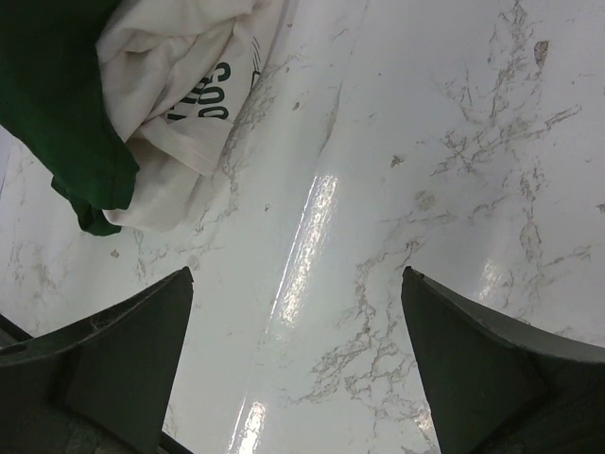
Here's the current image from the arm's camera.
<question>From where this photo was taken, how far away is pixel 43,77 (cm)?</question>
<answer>20.0cm</answer>
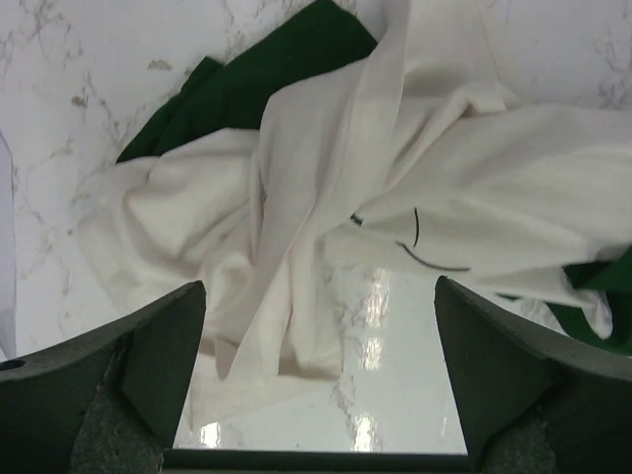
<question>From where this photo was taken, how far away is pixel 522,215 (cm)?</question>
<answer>27.1cm</answer>
